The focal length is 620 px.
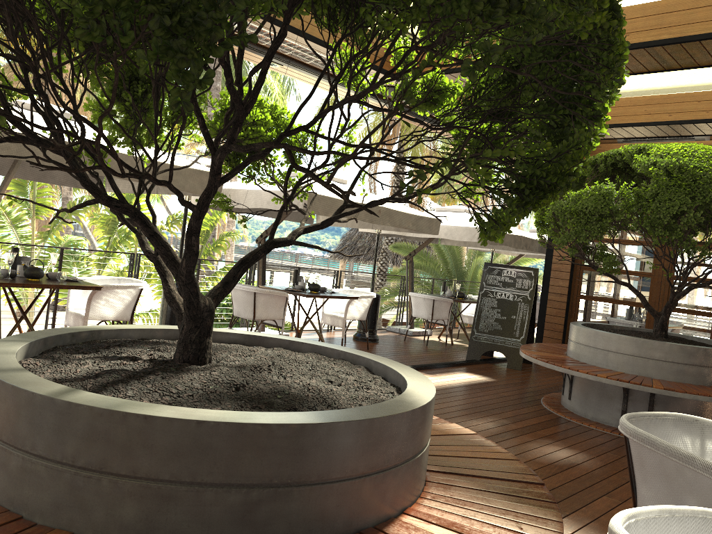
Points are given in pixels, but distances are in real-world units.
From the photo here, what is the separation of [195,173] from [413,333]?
240 inches

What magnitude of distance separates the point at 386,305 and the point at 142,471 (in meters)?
15.7

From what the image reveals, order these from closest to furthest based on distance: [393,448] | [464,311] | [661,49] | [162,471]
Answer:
[162,471] → [393,448] → [661,49] → [464,311]

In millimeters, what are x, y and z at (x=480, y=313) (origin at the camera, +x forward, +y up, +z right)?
(8699, -828, 1761)

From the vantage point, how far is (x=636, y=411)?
5.47 metres

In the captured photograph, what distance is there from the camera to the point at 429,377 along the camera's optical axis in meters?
7.02

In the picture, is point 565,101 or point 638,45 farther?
point 638,45

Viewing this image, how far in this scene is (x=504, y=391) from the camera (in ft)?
22.0

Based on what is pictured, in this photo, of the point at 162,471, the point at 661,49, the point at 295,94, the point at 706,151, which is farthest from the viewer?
the point at 295,94

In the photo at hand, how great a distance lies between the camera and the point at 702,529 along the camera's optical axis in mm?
1597

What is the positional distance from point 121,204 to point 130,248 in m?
10.1

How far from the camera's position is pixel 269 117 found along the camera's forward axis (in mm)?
3386

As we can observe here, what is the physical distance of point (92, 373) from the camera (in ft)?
6.58

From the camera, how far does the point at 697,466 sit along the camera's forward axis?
2100mm

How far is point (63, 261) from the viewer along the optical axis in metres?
12.2

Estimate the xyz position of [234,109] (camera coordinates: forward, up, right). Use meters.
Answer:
(1.94, 0.46, -0.38)

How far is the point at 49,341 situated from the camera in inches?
95.1

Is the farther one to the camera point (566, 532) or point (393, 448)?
point (566, 532)

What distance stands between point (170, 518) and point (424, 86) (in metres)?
2.25

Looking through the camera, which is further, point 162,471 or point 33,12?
point 33,12

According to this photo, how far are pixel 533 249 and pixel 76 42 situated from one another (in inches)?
327

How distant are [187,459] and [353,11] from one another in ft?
6.50

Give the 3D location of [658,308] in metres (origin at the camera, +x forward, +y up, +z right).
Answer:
(8.77, -0.76, 4.31)
